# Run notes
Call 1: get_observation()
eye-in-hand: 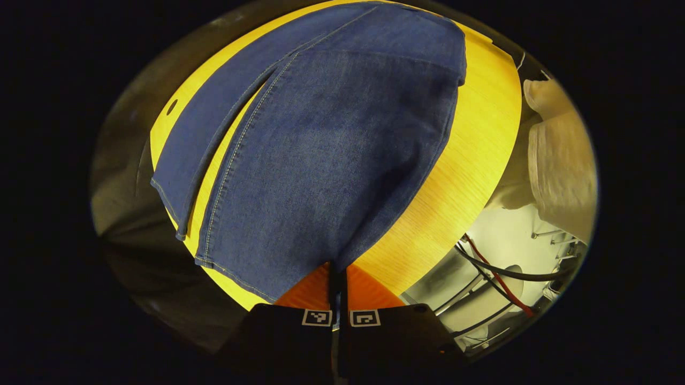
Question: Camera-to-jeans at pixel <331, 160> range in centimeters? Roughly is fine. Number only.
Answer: 13

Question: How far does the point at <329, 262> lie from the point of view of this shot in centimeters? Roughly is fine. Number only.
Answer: 13

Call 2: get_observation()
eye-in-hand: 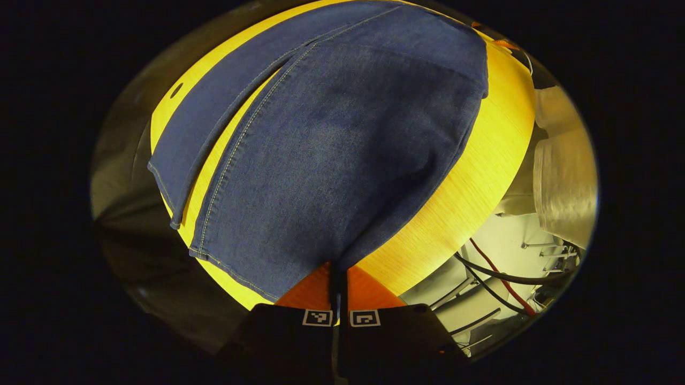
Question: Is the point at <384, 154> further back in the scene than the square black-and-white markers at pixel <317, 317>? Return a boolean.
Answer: True

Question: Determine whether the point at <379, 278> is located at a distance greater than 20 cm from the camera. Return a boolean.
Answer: False

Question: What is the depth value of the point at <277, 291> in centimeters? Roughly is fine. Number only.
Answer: 14

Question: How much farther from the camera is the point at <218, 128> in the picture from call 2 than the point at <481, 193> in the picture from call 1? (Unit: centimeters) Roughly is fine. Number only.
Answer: 2

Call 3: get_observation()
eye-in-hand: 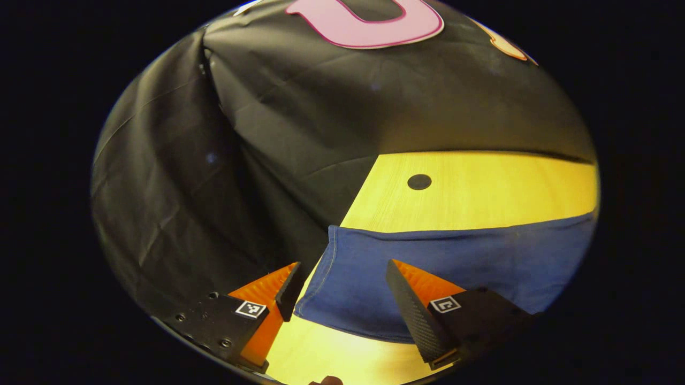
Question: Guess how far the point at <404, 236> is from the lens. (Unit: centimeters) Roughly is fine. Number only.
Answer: 18

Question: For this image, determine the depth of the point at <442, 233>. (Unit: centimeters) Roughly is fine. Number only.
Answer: 16

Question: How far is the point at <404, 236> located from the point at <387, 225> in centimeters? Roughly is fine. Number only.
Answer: 3

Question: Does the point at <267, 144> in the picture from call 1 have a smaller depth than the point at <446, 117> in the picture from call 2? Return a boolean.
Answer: False

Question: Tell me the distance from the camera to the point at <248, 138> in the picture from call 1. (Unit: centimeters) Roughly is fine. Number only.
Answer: 14

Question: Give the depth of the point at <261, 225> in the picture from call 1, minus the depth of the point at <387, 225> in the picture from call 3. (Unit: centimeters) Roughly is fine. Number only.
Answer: -7

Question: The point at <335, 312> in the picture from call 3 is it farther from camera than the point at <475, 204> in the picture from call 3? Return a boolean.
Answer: False

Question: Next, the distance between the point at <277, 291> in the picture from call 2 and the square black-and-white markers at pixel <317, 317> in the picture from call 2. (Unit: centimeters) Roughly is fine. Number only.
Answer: 11

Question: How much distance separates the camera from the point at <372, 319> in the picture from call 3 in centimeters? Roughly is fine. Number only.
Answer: 12

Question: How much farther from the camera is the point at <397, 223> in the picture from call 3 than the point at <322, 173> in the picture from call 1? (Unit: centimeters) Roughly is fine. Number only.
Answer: 8

